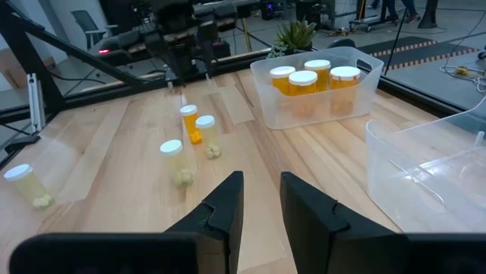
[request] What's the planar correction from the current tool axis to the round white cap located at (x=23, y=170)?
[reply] 28 cm to the left; 9 cm down
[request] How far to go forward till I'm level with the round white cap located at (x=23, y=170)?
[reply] about 17 cm
